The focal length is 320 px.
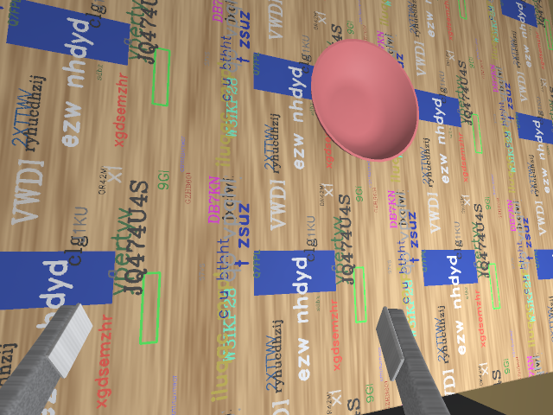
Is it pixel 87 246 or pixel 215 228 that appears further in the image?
pixel 215 228

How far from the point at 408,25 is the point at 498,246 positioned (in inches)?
13.74

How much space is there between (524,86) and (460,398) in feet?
2.25

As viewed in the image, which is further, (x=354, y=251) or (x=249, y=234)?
(x=354, y=251)

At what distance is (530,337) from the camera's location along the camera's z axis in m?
0.46

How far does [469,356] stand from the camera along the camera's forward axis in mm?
416

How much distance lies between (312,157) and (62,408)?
12.90 inches

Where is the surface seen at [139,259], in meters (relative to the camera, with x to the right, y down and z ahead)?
(-0.125, 0.048, 0.292)

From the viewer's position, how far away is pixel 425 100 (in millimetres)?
457

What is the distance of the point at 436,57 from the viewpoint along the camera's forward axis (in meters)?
0.48

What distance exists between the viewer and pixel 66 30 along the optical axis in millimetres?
299

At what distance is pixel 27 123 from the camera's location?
0.28 m

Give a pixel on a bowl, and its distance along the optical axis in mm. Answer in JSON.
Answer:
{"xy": [365, 100], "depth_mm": 411}

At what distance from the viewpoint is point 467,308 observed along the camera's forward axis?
42.7cm

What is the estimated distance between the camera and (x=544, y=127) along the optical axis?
1.813 feet

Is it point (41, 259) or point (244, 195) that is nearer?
point (41, 259)

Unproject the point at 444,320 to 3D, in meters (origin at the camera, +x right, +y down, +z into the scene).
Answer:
(0.215, 0.144, 0.410)

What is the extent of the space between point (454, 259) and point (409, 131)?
0.607 ft
